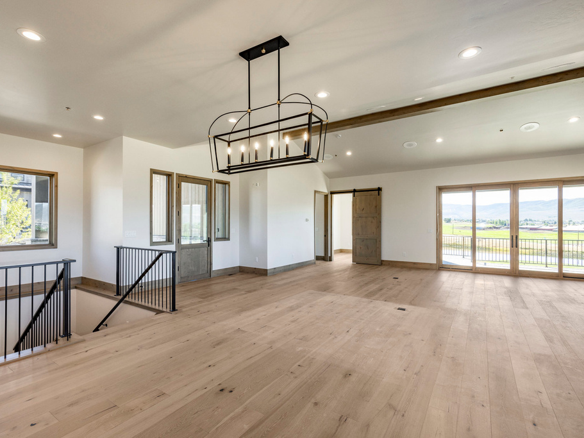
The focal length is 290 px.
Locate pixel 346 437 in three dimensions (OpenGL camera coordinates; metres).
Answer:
(0.35, -1.39, -1.82)

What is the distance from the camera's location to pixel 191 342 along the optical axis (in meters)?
3.25

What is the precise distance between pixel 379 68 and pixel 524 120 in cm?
427

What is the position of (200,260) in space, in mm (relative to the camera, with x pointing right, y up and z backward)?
(-2185, -987, -6851)

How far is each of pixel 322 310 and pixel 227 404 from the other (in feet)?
8.27

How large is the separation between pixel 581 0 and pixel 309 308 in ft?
14.2

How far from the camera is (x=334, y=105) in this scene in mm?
4223

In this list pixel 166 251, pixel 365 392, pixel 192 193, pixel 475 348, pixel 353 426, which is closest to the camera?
pixel 353 426

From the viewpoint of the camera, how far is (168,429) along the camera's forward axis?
1.87 metres

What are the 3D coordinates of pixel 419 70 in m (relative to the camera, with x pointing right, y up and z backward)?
(1.43, 1.66, -3.22)

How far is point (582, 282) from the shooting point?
21.8 feet

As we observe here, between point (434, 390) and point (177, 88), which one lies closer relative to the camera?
point (434, 390)

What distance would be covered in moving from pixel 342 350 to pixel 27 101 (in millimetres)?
5233

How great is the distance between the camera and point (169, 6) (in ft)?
7.21

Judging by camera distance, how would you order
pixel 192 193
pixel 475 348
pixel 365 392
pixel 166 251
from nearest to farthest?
1. pixel 365 392
2. pixel 475 348
3. pixel 166 251
4. pixel 192 193

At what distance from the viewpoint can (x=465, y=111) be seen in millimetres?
5448

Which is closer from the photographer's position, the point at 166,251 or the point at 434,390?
the point at 434,390

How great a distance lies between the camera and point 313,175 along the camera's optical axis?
368 inches

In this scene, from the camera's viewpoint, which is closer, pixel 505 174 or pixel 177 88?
pixel 177 88

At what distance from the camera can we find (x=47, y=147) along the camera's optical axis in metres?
5.88

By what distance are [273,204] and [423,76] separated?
190 inches

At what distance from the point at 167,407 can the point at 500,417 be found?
2.37m

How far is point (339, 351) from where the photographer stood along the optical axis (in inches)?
119
